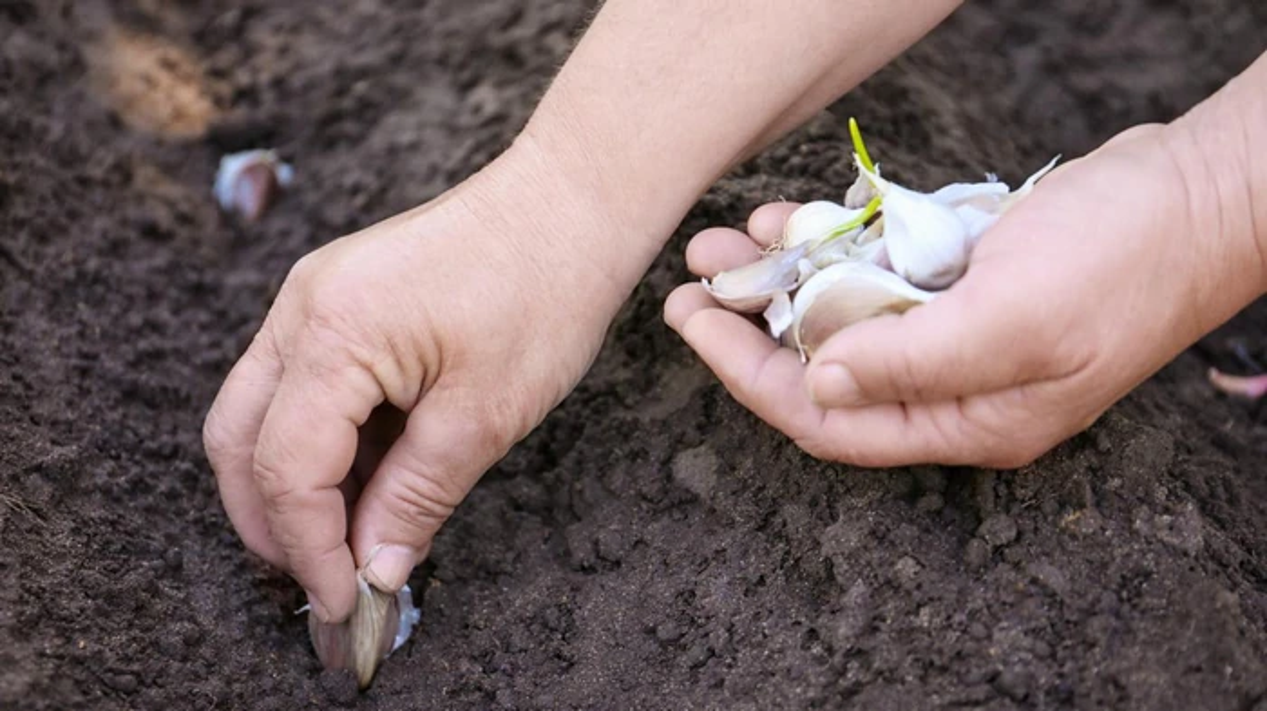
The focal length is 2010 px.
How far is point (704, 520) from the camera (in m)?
0.486
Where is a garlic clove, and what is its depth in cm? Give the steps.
Position in the image: (847, 301)
Edges: (793, 321), (929, 292)
Apparent size = sqrt((929 - 793)^2 + (321 - 292)^2) = 139 px
True size ≈ 3.0 cm
Distance from the camera = focal length * true size / apparent size = 2010 * 3.0 / 139 = 43.4 cm
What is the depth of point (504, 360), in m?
0.463
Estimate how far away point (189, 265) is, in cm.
61.5
